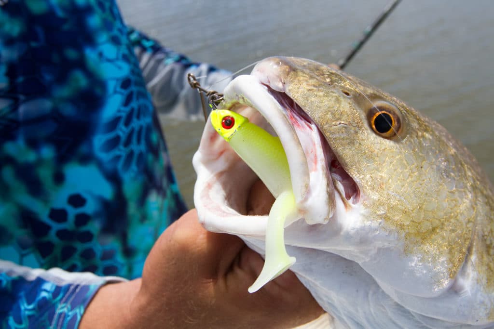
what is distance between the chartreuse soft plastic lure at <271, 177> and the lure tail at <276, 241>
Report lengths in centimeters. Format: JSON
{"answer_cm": 4.2}

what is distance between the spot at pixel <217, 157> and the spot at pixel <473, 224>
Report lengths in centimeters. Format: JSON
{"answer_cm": 14.8}

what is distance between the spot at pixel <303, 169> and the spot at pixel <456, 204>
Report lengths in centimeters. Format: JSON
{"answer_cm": 9.8}

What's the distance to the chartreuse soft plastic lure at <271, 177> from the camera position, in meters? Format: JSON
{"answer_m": 0.316}

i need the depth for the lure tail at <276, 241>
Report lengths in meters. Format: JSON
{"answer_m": 0.285}

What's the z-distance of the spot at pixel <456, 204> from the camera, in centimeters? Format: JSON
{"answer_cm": 34.0}

